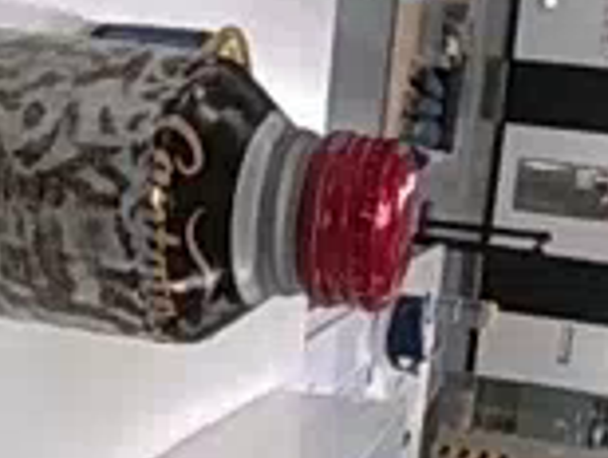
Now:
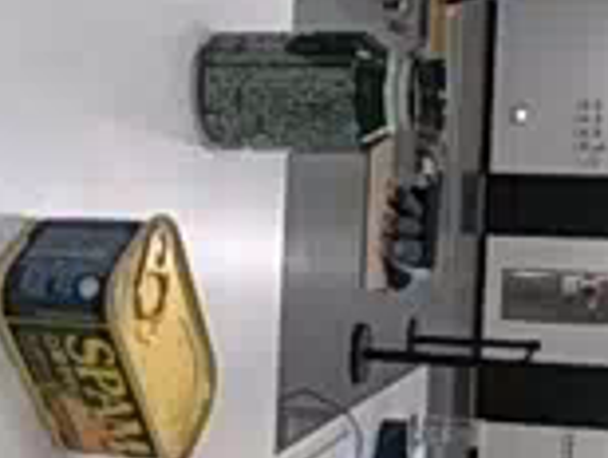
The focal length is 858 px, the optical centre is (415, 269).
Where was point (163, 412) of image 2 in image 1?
hidden
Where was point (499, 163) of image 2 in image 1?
[523, 50]
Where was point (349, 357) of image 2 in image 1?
hidden
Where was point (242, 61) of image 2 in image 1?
out of view
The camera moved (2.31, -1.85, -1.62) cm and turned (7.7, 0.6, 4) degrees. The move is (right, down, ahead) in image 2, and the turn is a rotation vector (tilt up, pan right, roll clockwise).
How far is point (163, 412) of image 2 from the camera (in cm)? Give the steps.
Match in image 1: hidden, so can't triangulate
Depth ≈ 31.5 cm
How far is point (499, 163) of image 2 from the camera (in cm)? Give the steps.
Match in image 1: (523, 50)
Lens distortion: small
Without the rotation = (523, 50) rotated by (-7.7, -0.6, -4) degrees = (500, 163)
Parallax in x = 500 − 499 = 1 px, too small to triangulate
Depth ≈ 1110.7 cm
